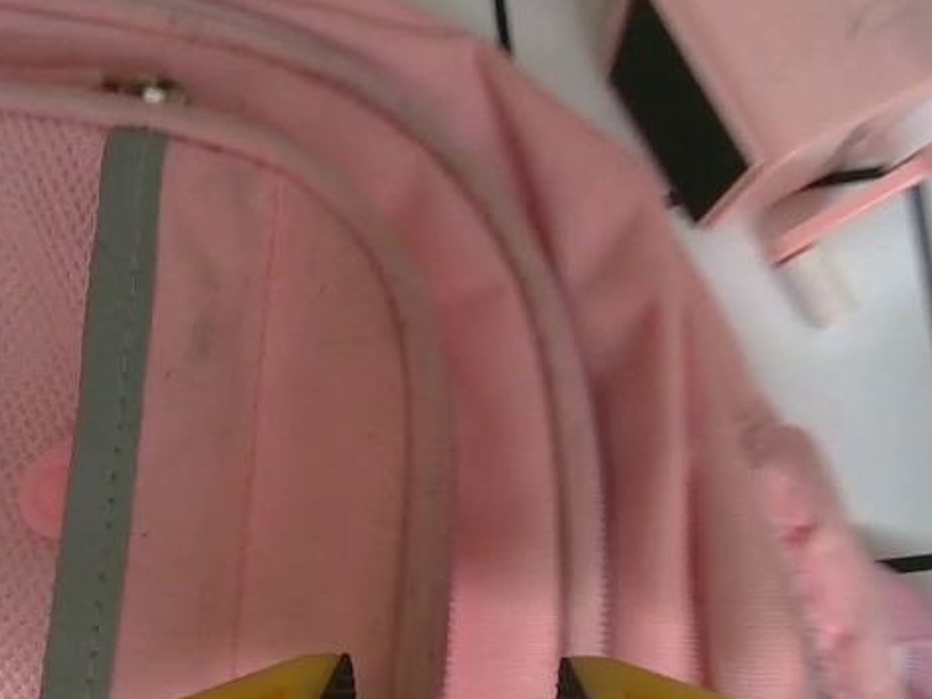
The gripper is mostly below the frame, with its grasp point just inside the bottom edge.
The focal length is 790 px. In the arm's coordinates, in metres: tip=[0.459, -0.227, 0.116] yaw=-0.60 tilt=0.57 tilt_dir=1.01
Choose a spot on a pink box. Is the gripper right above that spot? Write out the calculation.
Pink box: at (824, 68)
Where the gripper would land: (463, 587)
Gap right in the picture ≈ 0.071 m
Gap up in the picture ≈ 0.105 m
Picture right, in the arm's axes = (cos(yaw), sin(yaw)) = (cos(-0.60), sin(-0.60)) = (0.825, -0.565)
Picture up, in the arm's axes = (-sin(yaw), cos(yaw)) = (0.565, 0.825)
Move = gap right × picture right + gap up × picture up = 0.071 × (0.825, -0.565) + 0.105 × (0.565, 0.825) = (0.118, 0.047) m
Target = tip + move = (0.459, -0.227) + (0.118, 0.047) = (0.577, -0.180) m
Distance to move = √(0.118² + 0.047²) = 0.127 m
Lined up (within 0.02 m)? 0.127 ≥ 0.02, so no
